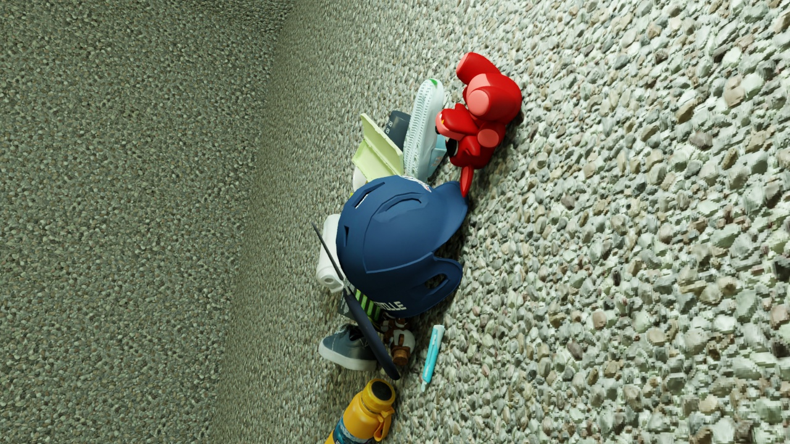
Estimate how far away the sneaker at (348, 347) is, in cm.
127.2
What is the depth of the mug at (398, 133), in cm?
129.7
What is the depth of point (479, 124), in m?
0.892
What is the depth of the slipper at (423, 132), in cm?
112.3
